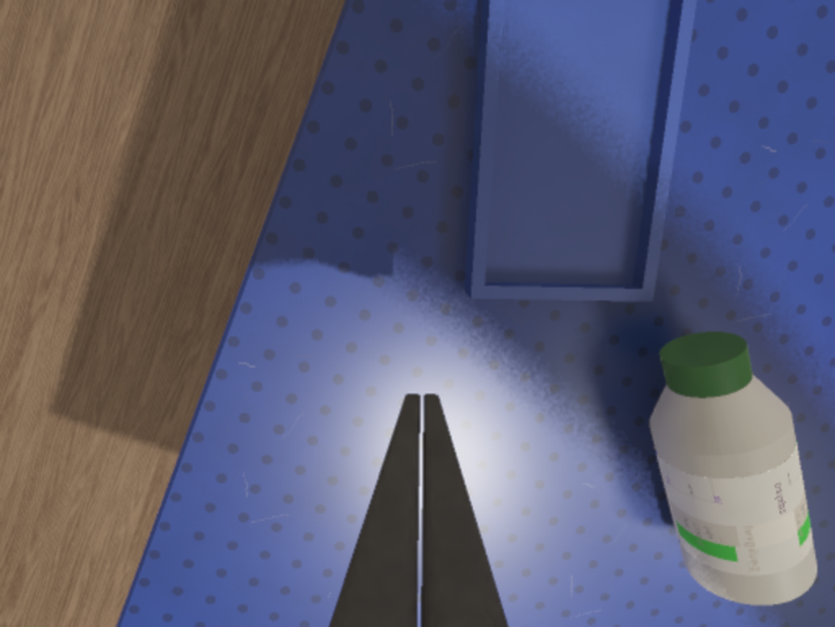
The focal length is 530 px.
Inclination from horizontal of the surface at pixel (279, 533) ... 0 deg
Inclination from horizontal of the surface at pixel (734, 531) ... 33 deg
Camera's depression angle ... 75 deg
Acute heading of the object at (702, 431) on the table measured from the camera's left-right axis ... 71 deg
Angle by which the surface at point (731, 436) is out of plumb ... 54 deg
